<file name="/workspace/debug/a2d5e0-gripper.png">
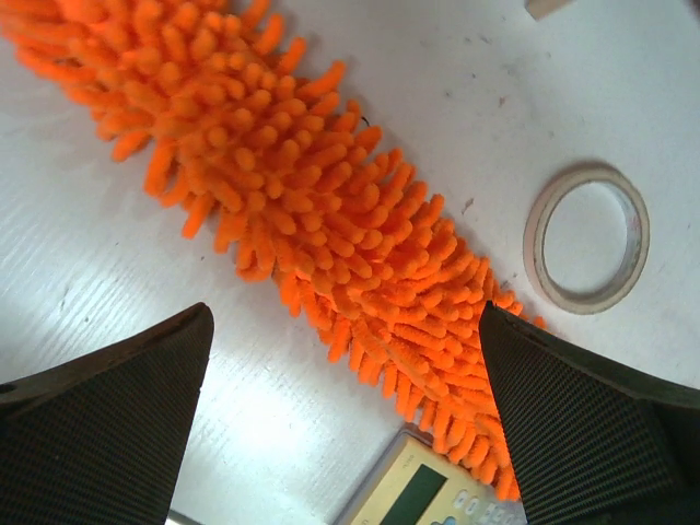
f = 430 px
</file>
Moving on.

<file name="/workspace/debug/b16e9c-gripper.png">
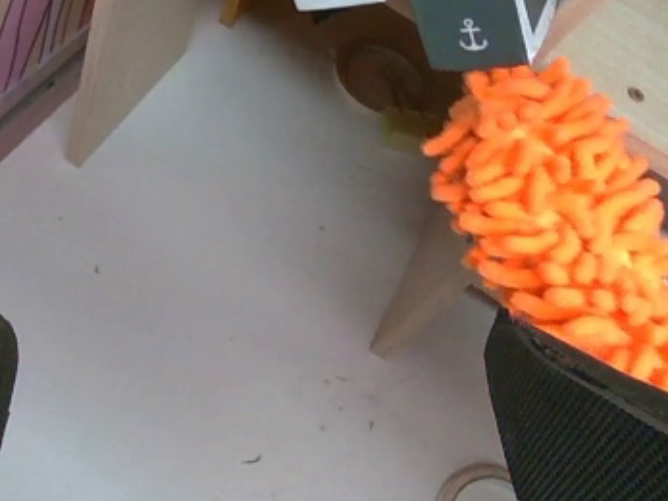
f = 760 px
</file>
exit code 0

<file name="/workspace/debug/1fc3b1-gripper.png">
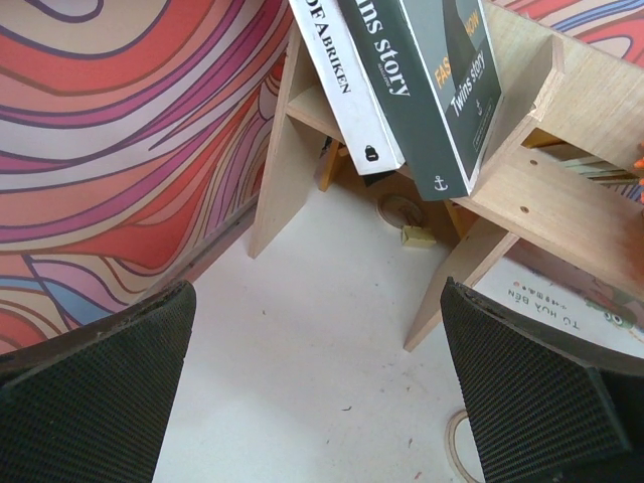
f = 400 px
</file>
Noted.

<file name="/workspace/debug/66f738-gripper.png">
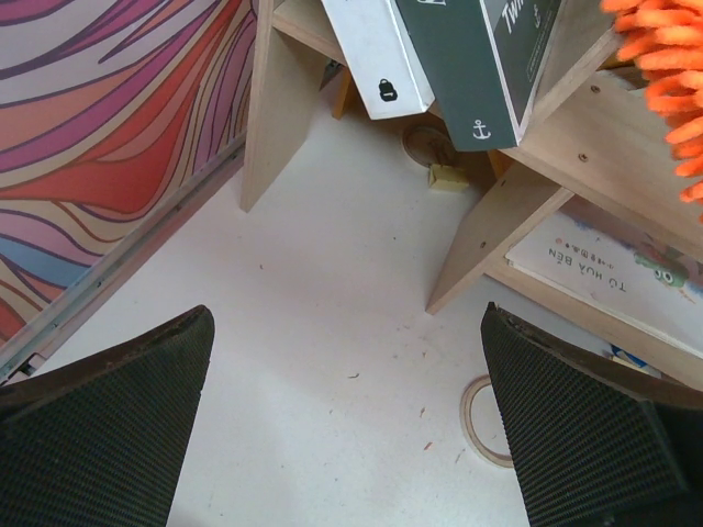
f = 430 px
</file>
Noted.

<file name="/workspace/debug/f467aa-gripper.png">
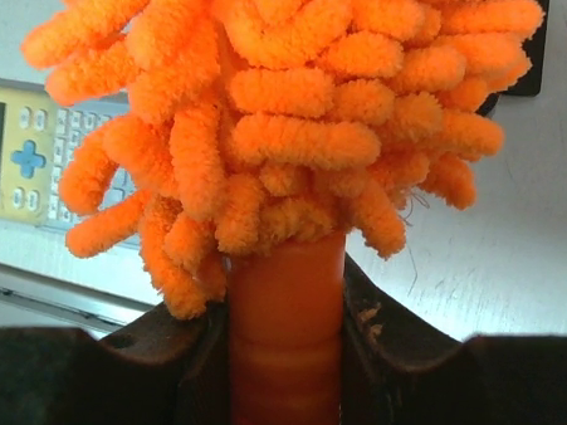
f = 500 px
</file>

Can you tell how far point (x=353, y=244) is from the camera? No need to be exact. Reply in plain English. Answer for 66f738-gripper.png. Relative to the camera, point (x=353, y=244) sits at a depth of 52 centimeters.
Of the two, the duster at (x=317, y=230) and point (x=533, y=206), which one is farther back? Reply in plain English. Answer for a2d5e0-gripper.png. Given the duster at (x=317, y=230) and point (x=533, y=206), the farther one from the lens is point (x=533, y=206).
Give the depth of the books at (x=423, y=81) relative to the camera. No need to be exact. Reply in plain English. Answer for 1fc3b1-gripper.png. The range from the camera to the books at (x=423, y=81) is 26 centimeters.
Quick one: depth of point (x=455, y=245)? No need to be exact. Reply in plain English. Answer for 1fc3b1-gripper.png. Along the camera's viewing axis, point (x=455, y=245) is 69 centimeters out.
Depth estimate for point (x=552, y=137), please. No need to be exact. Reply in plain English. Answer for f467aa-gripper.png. The camera is separated from point (x=552, y=137) by 24 centimeters.
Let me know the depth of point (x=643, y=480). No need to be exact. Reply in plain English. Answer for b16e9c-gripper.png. Measured from the camera, point (x=643, y=480) is 9 centimeters away.
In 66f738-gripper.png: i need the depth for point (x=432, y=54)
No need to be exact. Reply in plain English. Point (x=432, y=54) is at a depth of 23 centimeters.
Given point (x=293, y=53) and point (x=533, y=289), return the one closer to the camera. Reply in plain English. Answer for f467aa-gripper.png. Of point (x=293, y=53) and point (x=533, y=289), the shallower in depth is point (x=293, y=53).
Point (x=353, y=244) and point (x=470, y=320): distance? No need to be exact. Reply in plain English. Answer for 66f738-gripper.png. The distance from point (x=353, y=244) to point (x=470, y=320) is 17 centimeters.
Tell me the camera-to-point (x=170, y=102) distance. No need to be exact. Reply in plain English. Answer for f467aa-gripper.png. The distance between the lens and point (x=170, y=102) is 8 centimeters.
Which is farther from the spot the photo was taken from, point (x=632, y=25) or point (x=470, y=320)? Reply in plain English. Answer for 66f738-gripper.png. Between point (x=632, y=25) and point (x=470, y=320), the greater distance from the camera belongs to point (x=470, y=320).
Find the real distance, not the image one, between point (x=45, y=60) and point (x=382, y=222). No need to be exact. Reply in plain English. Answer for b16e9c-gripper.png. Measured in 3D, the distance from point (x=45, y=60) to point (x=382, y=222) is 31 centimeters.
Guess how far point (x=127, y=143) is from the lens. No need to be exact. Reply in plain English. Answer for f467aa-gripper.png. The distance between the lens and point (x=127, y=143) is 8 centimeters.
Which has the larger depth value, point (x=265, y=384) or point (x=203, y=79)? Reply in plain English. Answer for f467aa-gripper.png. Comparing point (x=265, y=384) with point (x=203, y=79), the object at greater depth is point (x=265, y=384).
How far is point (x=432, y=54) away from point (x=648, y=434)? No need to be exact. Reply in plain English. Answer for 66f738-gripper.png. The straight-line distance between point (x=432, y=54) and point (x=648, y=434) is 22 centimeters.
